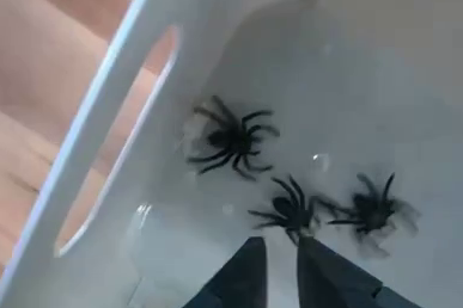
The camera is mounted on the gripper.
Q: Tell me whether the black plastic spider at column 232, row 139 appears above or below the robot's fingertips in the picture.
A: The black plastic spider at column 232, row 139 appears above the robot's fingertips in the picture.
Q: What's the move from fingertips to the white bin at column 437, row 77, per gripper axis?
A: Shift 5.9 centimetres to the right, 4.4 centimetres up and 5.0 centimetres forward.
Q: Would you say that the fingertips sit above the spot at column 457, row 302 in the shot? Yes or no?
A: Yes.
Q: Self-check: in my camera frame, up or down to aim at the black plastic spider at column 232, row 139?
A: It has to go up to point at the black plastic spider at column 232, row 139.
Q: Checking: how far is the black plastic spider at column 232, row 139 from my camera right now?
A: Somewhere near 14.4 centimetres.
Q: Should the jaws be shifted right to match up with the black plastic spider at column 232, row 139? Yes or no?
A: no
